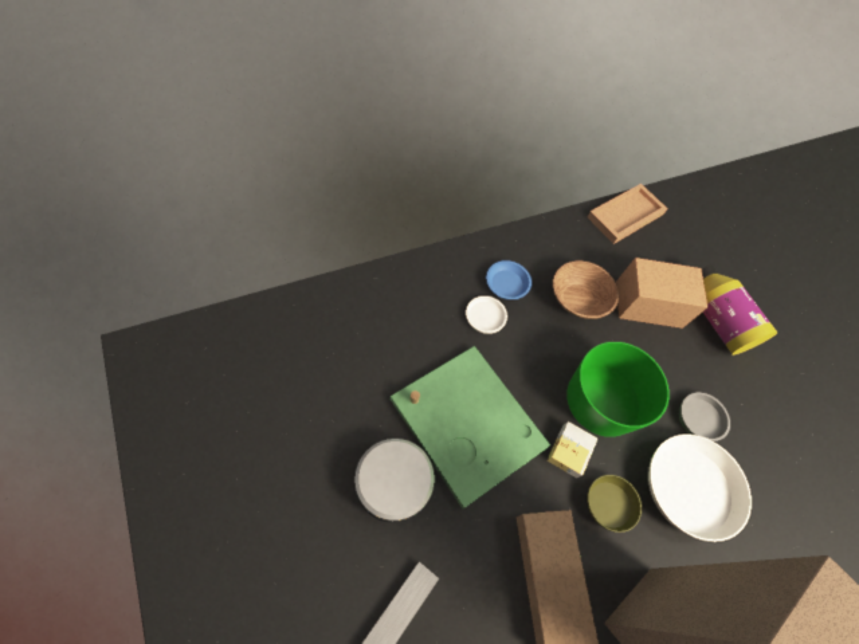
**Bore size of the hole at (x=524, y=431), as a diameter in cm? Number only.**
1.6

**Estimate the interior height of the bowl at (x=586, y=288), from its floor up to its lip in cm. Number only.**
2.7

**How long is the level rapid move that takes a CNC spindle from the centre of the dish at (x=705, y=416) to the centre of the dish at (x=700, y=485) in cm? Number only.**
9.6

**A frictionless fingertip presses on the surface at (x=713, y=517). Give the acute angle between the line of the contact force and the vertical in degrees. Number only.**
0

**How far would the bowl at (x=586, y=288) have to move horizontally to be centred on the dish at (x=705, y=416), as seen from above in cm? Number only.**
21.9

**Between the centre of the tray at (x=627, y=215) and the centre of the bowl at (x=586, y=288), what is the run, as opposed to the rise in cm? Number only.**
18.9

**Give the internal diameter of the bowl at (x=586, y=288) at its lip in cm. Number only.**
8.6

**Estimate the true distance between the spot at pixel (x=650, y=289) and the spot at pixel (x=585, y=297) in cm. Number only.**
8.7

